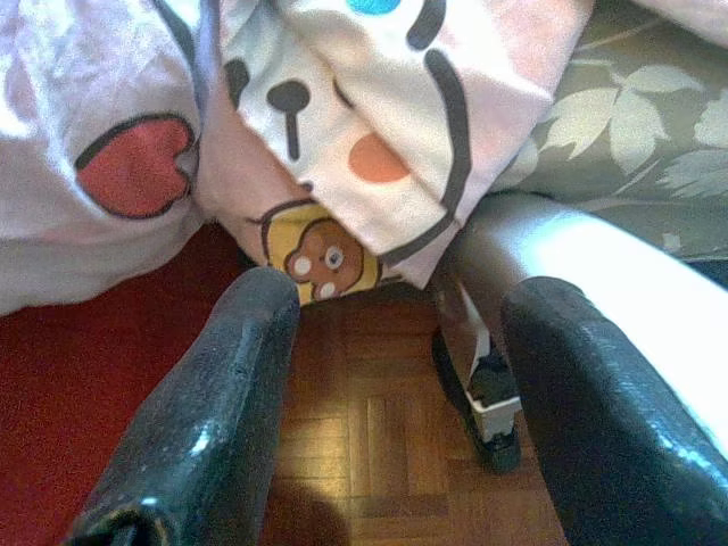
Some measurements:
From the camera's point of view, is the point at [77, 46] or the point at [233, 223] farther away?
the point at [233, 223]
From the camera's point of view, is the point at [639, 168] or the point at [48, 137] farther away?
the point at [639, 168]
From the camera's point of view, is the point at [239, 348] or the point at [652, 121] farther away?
the point at [652, 121]
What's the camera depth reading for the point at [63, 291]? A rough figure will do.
~24 centimeters
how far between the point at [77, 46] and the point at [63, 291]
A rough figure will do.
~12 centimeters
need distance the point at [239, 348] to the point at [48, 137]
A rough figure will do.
~18 centimeters
